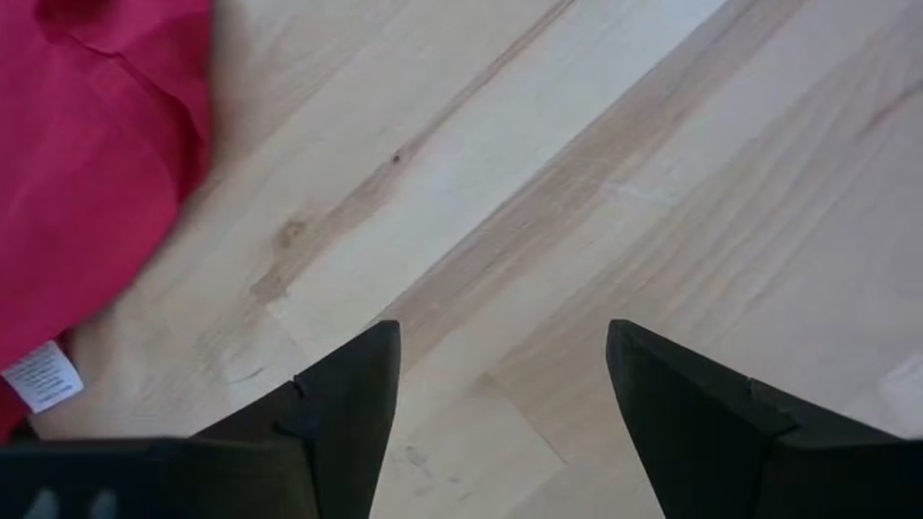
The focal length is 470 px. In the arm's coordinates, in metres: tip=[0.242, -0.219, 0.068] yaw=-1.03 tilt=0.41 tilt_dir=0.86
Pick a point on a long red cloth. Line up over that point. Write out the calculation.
Long red cloth: at (87, 160)
Where the gripper would land: (518, 318)
Gap right in the picture ≈ -0.195 m
Gap up in the picture ≈ 0.070 m
Picture right, in the arm's axes = (cos(yaw), sin(yaw)) = (cos(-1.03), sin(-1.03)) = (0.515, -0.857)
Picture up, in the arm's axes = (-sin(yaw), cos(yaw)) = (0.857, 0.515)
Move = gap right × picture right + gap up × picture up = -0.195 × (0.515, -0.857) + 0.070 × (0.857, 0.515) = (-0.040, 0.203) m
Goal = tip + move = (0.242, -0.219) + (-0.040, 0.203) = (0.202, -0.016) m
Distance to move = √((-0.040)² + 0.203²) = 0.207 m
Lined up already (within 0.02 m)? 0.207 ≥ 0.02, so no
